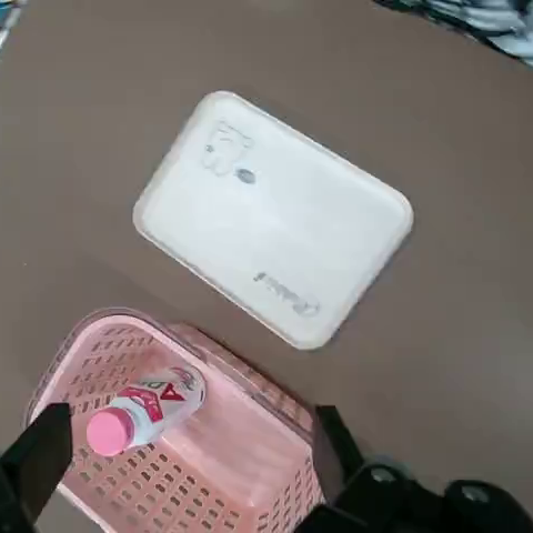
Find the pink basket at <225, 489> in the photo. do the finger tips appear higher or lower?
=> Higher
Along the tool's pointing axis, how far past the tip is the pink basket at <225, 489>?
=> 0.356 meters
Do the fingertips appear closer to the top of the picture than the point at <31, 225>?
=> No
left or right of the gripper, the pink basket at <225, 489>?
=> Right
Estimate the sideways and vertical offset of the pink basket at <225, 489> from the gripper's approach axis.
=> Right 0.013 meters, then down 0.271 meters
